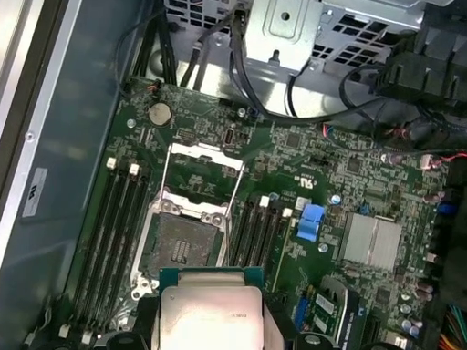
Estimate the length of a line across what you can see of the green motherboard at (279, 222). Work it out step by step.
Physical size ≈ 30.2 cm
Opposite edges: (90, 202), (428, 238)
Size in pixels = √((428 - 90)² + (238 - 202)²) = 340 px
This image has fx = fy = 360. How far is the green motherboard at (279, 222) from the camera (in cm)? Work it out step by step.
Depth = focal length × physical size / size in pixels = 360 × 30.2 / 340 = 32.0 cm
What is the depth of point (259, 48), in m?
0.25
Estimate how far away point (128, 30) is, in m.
0.30
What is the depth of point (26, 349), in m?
0.27
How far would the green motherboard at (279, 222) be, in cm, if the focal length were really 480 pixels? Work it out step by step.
Depth = focal length × physical size / size in pixels = 480 × 30.2 / 340 = 42.6 cm
